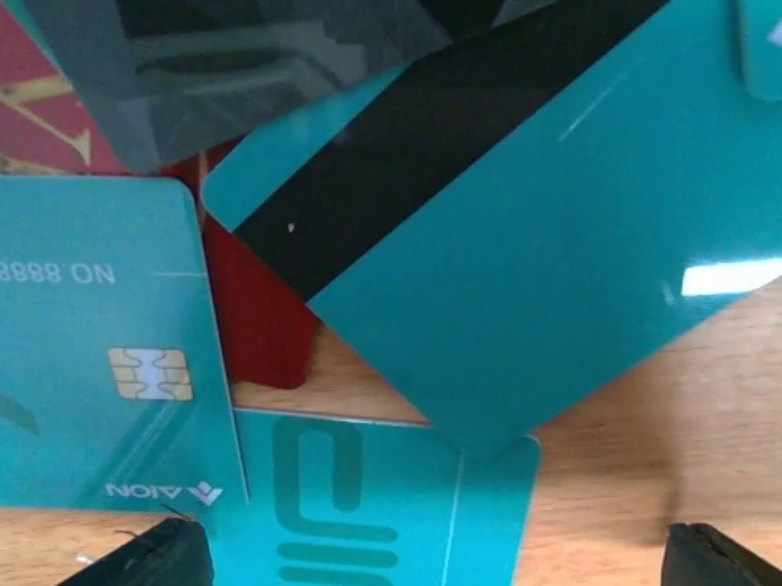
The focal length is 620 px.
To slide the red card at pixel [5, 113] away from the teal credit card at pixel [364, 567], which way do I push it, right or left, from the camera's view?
left
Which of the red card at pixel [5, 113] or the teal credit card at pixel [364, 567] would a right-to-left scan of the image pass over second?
the red card
